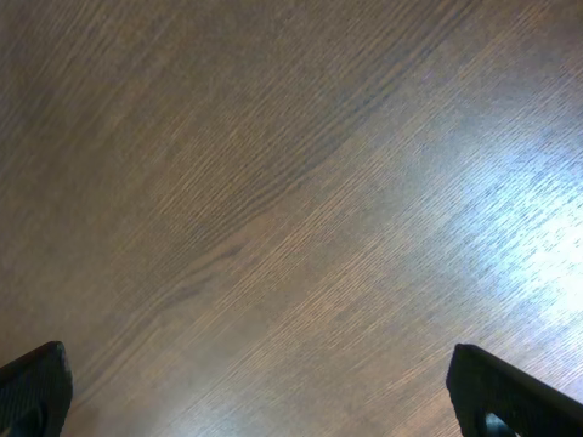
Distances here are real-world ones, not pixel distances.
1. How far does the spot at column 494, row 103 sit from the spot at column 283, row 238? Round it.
18 cm
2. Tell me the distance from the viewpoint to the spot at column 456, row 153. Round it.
30 cm
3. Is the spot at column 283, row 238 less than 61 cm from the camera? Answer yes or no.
yes
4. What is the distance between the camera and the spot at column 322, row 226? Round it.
31 cm
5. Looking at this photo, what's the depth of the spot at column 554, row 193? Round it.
31 cm
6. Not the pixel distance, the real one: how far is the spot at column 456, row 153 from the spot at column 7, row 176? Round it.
35 cm
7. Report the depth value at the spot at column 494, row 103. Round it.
29 cm
